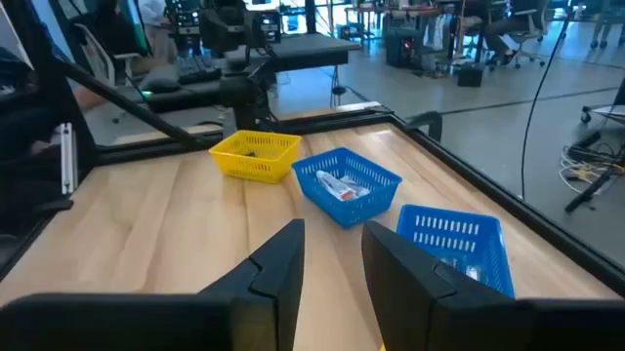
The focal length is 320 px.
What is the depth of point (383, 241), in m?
0.086
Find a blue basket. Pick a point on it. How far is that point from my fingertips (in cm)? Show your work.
Where the fingertips would meet: at (340, 231), depth ≈ 10.9 cm
Blue basket: at (342, 162), depth ≈ 58.1 cm
Forward = object depth - fingertip depth = 58.1 - 10.9 = 47.2 cm
Right of the fingertips ≈ 4.8 cm
Down from the fingertips ≈ -4.7 cm
Straight-line distance = √(forward² + right² + down²) = √(47.2² + 4.8² + (-4.7)²) = 47.7 cm
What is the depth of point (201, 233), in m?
0.483
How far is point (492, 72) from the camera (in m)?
4.167
